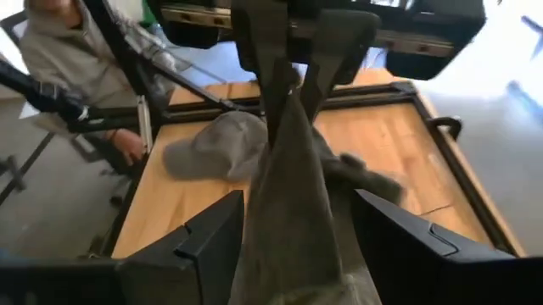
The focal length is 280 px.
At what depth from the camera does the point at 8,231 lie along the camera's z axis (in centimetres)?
163.0

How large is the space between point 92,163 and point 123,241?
5.550 ft

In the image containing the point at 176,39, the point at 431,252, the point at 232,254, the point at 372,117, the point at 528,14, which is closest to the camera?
the point at 431,252

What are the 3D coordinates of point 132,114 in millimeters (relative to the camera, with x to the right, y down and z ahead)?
(-448, -119, 858)

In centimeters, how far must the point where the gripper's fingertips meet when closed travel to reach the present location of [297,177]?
1.9

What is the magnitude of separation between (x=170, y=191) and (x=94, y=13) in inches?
16.18

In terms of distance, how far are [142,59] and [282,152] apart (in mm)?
664

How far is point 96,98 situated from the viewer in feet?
4.305

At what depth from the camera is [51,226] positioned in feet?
5.301

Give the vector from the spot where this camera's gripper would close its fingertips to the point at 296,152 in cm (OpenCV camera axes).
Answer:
(0.0, -1.9, 1.9)

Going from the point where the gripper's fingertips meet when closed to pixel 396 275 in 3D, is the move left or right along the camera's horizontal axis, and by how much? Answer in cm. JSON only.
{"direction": "right", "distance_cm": 2.3}

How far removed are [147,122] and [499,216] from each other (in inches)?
33.12

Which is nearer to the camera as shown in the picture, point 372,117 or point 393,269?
point 393,269

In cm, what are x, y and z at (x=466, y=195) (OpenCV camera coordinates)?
(39.5, 8.9, 55.8)

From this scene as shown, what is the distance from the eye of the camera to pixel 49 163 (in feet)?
6.573

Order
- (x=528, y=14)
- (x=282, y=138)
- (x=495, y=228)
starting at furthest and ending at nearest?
(x=528, y=14) > (x=495, y=228) > (x=282, y=138)

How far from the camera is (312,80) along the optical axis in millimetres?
149

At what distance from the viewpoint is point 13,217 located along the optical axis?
1699 mm

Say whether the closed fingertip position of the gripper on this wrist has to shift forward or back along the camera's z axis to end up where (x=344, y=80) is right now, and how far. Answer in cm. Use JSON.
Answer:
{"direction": "forward", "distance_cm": 5.2}

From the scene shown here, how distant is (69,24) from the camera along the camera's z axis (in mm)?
1183

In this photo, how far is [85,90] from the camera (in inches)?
49.54

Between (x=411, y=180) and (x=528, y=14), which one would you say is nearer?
(x=411, y=180)

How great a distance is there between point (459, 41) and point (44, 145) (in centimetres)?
277.8

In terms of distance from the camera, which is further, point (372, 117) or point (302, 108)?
point (372, 117)

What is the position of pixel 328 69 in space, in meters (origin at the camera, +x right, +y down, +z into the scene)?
(0.030, -0.046, 0.150)

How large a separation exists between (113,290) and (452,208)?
25.14 inches

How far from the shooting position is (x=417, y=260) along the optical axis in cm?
6.6
